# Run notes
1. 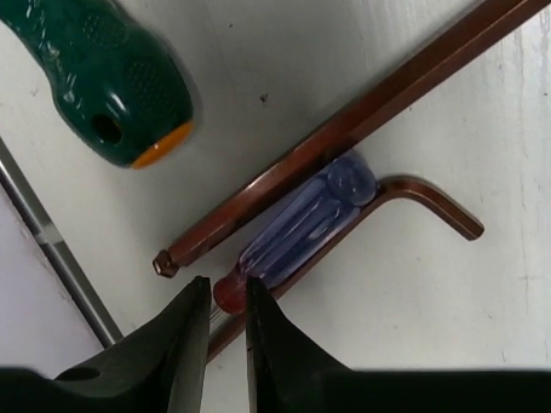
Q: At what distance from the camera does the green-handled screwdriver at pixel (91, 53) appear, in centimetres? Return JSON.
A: {"answer_cm": 11.8}
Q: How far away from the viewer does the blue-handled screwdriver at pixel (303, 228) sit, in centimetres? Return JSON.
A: {"answer_cm": 14.9}
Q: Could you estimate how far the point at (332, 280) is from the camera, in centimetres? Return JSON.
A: {"answer_cm": 17.1}
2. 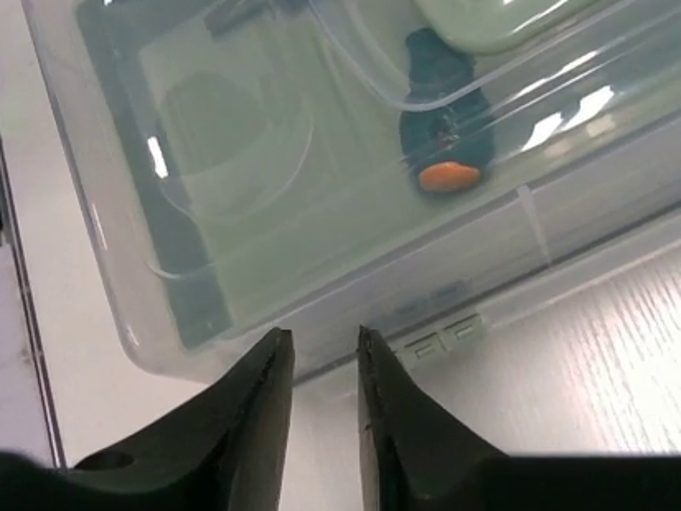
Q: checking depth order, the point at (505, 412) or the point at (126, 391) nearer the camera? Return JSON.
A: {"answer": "point at (505, 412)"}
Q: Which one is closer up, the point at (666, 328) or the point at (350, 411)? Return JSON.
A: {"answer": "point at (666, 328)"}
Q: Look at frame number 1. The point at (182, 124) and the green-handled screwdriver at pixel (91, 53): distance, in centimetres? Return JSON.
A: {"answer_cm": 2.8}
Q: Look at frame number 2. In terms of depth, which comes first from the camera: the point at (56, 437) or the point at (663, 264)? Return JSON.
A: {"answer": "point at (663, 264)"}
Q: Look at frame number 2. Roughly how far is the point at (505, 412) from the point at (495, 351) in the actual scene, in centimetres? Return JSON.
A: {"answer_cm": 3.6}
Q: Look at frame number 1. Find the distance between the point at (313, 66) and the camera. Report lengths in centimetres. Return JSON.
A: {"answer_cm": 13.6}
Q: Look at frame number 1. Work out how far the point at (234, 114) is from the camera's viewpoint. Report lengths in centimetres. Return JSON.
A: {"answer_cm": 14.8}
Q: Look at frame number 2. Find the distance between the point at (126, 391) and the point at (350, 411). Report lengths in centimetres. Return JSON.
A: {"answer_cm": 17.3}
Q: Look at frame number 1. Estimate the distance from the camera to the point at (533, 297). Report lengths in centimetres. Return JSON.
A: {"answer_cm": 15.8}
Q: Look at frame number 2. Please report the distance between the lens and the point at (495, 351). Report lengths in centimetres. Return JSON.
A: {"answer_cm": 38.2}
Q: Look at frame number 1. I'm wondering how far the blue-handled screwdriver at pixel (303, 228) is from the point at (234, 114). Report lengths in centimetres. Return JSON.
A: {"answer_cm": 4.1}
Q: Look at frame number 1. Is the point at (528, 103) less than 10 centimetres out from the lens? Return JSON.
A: {"answer": false}
